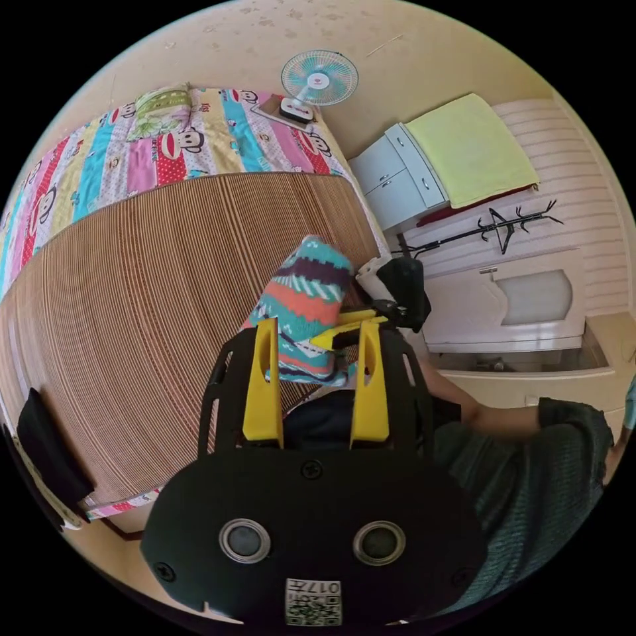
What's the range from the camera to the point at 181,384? about 0.383 meters
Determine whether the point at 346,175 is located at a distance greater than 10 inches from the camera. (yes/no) yes
